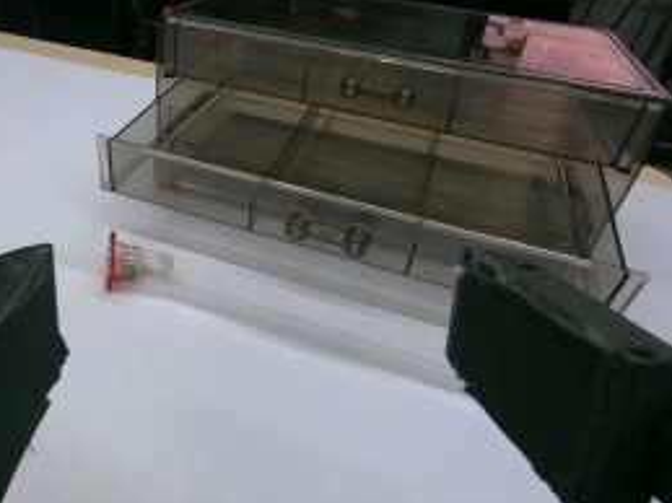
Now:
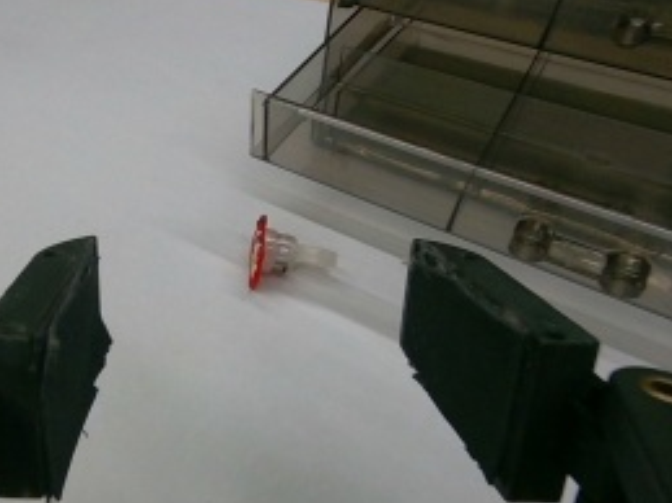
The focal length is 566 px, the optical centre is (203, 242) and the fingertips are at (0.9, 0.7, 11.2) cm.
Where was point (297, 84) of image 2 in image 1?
[134, 130]
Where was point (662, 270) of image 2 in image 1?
[377, 235]
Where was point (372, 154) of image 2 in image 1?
[198, 188]
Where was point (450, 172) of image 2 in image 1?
[245, 186]
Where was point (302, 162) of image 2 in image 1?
[140, 188]
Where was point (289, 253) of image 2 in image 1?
[135, 259]
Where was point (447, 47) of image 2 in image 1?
[260, 112]
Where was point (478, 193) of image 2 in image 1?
[263, 197]
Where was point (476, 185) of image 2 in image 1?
[263, 192]
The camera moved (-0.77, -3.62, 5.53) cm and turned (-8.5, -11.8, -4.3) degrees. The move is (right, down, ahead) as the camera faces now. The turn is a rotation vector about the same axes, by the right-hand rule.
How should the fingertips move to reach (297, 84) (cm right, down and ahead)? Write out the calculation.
Match in image 1: (134, 130)
Lens distortion: small
Without the rotation = (134, 130) rotated by (8.5, 11.8, 4.3) degrees = (263, 39)
Parallax in y = 39 - 84 = -45 px
Pixels from centre = 39 - 242 = -203 px
Depth = (focal length * move down - pixels from centre * move ahead) / parallax = (566 * (-3.62) - (-203) * 5.53) / (-45) = (-2048.92 - (-1122.59)) / (-45) = -926.33 / (-45) = 20.6 cm
Right of the camera = (x - centre x) * depth / focal length = (297 - 203) * 20.6 / 566 = 3.4 cm
Down from the camera = (y - centre y) * depth / focal length = (84 - 242) * 20.6 / 566 = -5.8 cm
Offset = (right, down, depth) - fingertips = (3.4, -5.8, 20.6) - (0.9, 0.7, 11.2) = (2.5, -6.5, 9.4) cm
Between the fingers? no
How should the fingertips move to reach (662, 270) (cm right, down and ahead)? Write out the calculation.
Match in image 1: (377, 235)
Lens distortion: small
Without the rotation = (377, 235) rotated by (8.5, 11.8, 4.3) degrees = (522, 165)
Parallax in x = 522 - 662 = -140 px
Pixels from centre = 522 - 203 = 319 px
Depth = (focal length * move right - pixels from centre * move ahead) / parallax = (566 * (-0.77) - 319 * 5.53) / (-140) = (-435.82 - 1764.07) / (-140) = -2199.89 / (-140) = 15.7 cm
Right of the camera ≈ 12.9 cm
Down from the camera ≈ 0.8 cm
Offset = (right, down, depth) - fingertips = (12.9, 0.8, 15.7) - (0.9, 0.7, 11.2) = (12.0, 0.1, 4.5) cm
Between the fingers? no
